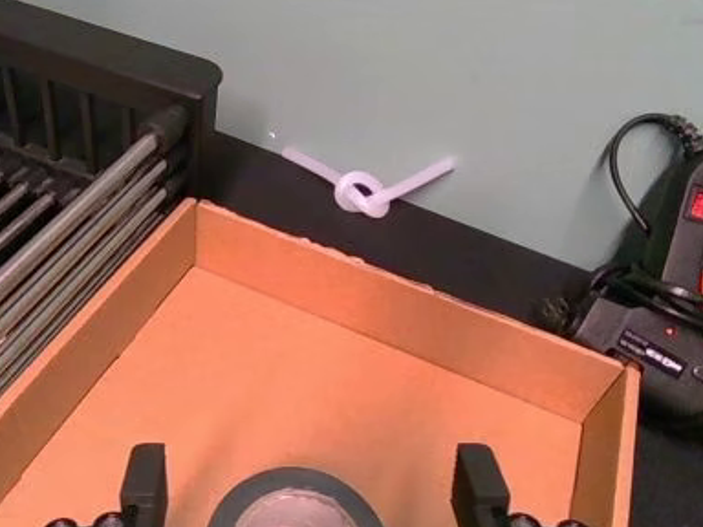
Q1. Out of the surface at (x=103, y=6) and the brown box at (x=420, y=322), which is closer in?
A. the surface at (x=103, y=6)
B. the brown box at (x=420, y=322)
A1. B

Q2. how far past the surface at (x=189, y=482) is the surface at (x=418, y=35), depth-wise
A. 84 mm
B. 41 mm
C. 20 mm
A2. A

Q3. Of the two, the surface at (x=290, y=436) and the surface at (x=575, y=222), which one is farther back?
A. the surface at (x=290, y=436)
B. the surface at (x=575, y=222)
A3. B

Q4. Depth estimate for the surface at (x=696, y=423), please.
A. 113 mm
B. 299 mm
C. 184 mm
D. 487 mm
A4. B

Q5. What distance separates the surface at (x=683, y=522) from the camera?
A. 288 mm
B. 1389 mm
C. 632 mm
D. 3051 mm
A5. A

